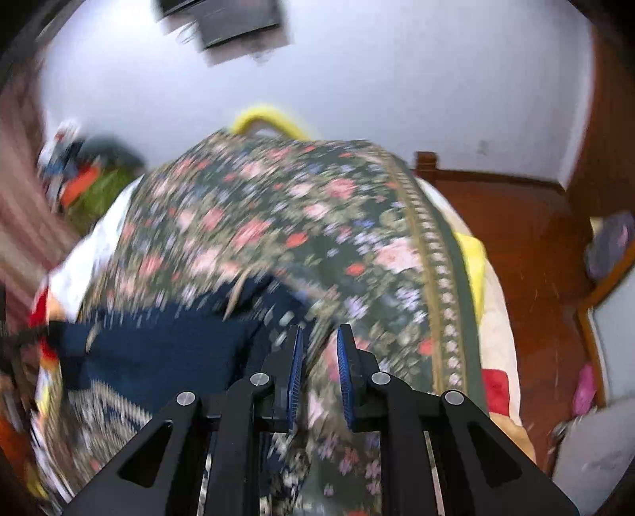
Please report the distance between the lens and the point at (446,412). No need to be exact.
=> 6 cm
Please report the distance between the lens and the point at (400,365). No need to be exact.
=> 23 cm
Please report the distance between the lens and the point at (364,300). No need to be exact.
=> 26 cm
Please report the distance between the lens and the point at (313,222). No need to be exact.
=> 35 cm
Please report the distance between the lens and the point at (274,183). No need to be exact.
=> 43 cm
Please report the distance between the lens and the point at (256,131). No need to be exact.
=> 113 cm
